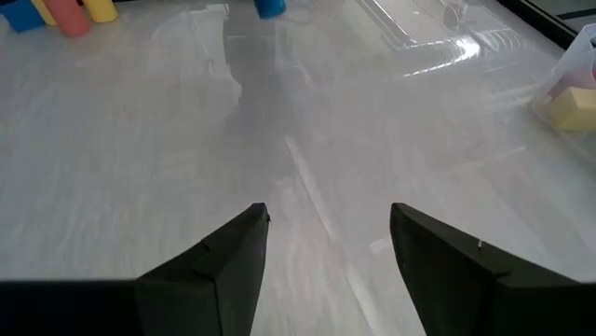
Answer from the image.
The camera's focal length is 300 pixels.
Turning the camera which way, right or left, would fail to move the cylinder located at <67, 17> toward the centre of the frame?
Right.
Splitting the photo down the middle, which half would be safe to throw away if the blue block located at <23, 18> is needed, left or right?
Right.
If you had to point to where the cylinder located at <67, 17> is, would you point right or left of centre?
Left.
